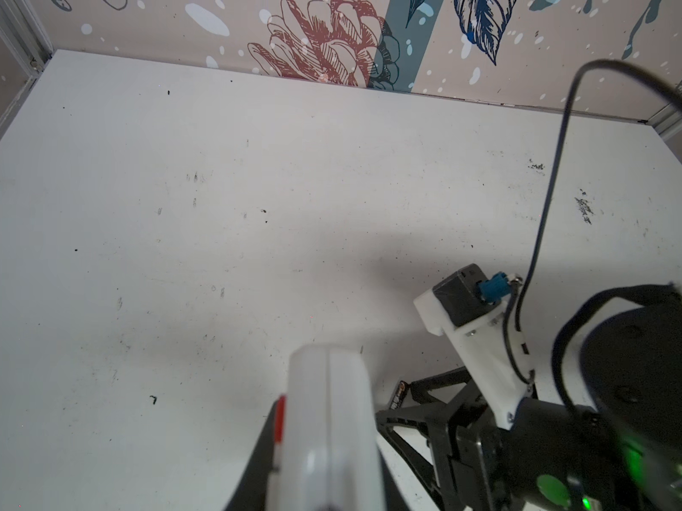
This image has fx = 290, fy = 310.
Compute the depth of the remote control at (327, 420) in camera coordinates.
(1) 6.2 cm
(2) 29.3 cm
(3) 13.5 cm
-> 1
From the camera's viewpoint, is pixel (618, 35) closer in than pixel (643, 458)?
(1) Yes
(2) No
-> 2
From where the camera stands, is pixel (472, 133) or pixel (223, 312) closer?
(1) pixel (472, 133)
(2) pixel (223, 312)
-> 2
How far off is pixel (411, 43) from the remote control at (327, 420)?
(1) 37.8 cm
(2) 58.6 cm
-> 2
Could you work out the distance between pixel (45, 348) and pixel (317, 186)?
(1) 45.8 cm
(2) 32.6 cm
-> 2
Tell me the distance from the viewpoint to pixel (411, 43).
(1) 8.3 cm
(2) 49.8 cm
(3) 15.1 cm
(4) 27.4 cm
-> 2
